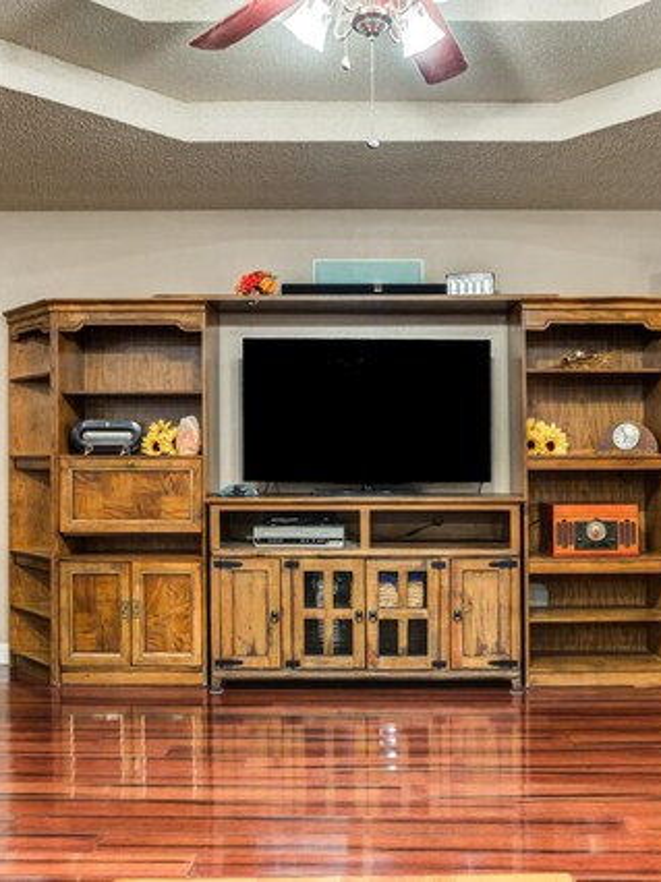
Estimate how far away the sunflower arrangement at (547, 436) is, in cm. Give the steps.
Edges: (525, 438), (569, 438)
Physical size: about 22.9 cm
Size in the image = 569 - 525 = 44 px
Focal length: about 890 px
Distance from the camera = focal length * physical size / size in the image = 890 * 22.9 / 44 = 463.2 cm
